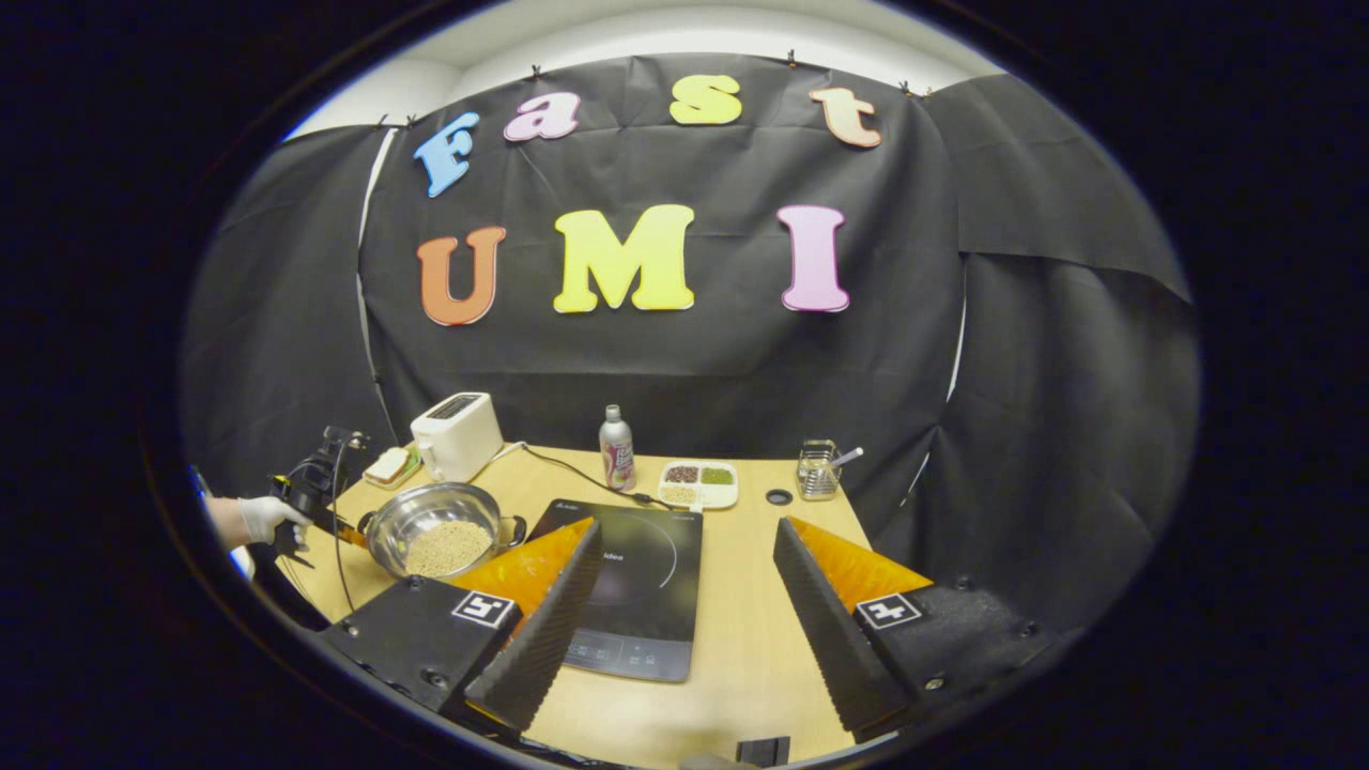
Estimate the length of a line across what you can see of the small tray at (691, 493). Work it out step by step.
Real size ≈ 15.5 cm
Edge pixels: (659, 486), (737, 486)
Apparent size = 737 - 659 = 78 px
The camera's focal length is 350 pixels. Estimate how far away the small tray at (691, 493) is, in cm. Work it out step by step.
Depth = focal length × real size / apparent size = 350 × 15.5 / 78 = 69.6 cm
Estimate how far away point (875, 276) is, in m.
0.668
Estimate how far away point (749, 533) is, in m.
0.529
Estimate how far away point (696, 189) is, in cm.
68.1
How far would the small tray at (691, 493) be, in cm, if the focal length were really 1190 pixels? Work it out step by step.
Depth = focal length × real size / apparent size = 1190 × 15.5 / 78 = 236.5 cm
